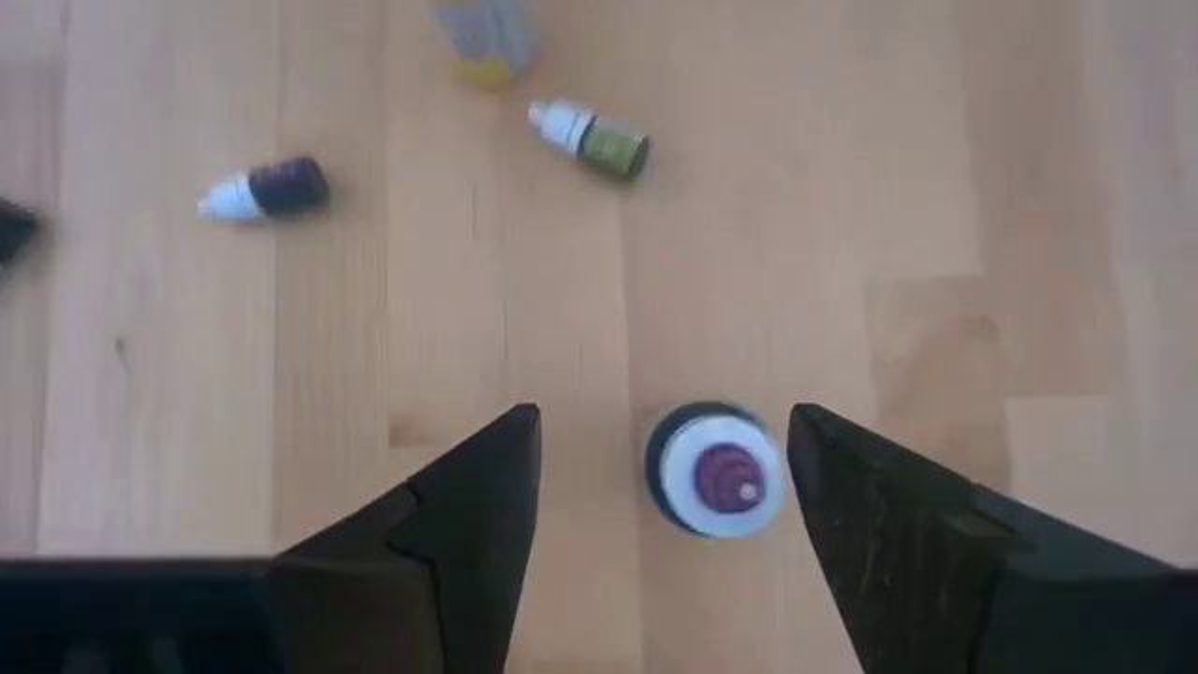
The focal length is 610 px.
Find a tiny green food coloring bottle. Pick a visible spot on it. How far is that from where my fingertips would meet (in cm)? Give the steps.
Where the fingertips would meet: at (656, 439), depth ~ 10.9 cm
Tiny green food coloring bottle: at (592, 137), depth ~ 23.4 cm
Forward = object depth - fingertip depth = 23.4 - 10.9 = 12.5 cm
Right of the fingertips ~ -1.3 cm
Down from the fingertips ~ -9.5 cm
Distance = sqrt(forward**2 + right**2 + down**2) = sqrt(12.5**2 + (-1.3)**2 + (-9.5)**2) = 15.8 cm
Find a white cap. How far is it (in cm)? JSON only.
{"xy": [558, 118], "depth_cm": 23.5}
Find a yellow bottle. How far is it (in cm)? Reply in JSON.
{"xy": [493, 64], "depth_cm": 23.2}
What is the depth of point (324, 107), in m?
0.252
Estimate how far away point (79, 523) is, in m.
0.233
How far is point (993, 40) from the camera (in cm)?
24.8
